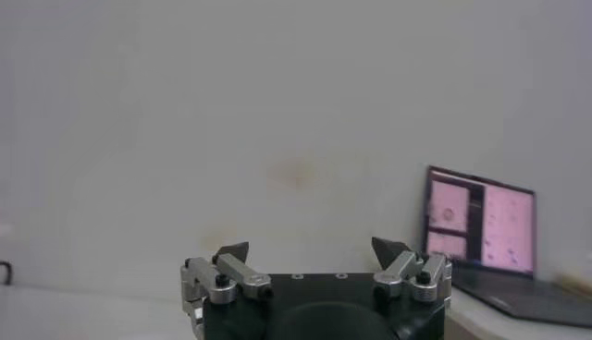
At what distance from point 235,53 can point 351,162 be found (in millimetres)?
372

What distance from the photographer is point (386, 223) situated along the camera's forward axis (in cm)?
76.4

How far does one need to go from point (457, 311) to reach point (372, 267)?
275 millimetres

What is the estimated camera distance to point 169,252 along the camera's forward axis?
2.132ft

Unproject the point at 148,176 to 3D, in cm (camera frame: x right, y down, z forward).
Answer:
(-31.8, 0.1, 64.3)

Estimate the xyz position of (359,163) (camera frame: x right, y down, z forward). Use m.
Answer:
(0.150, -0.029, 0.750)

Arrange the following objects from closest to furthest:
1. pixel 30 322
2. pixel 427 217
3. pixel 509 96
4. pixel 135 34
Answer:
pixel 30 322, pixel 135 34, pixel 427 217, pixel 509 96

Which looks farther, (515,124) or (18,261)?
(515,124)

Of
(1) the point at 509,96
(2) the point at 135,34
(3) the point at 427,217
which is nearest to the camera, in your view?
(2) the point at 135,34

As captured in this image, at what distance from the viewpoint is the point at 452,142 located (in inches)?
31.98

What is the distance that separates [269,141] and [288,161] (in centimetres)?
6.2

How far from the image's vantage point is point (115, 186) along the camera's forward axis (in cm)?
63.0

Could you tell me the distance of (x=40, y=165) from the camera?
60.9 centimetres

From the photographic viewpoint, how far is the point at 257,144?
695 mm

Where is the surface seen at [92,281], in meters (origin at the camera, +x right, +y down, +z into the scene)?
(-0.419, 0.215, 0.615)

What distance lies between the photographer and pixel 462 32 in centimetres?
82.9

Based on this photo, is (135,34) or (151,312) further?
(135,34)

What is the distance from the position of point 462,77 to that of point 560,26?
0.392 metres

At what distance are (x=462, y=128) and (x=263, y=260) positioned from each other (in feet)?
2.062

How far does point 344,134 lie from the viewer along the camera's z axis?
74.3 centimetres

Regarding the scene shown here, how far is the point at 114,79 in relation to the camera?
0.642 metres

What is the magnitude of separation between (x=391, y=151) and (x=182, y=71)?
528 mm
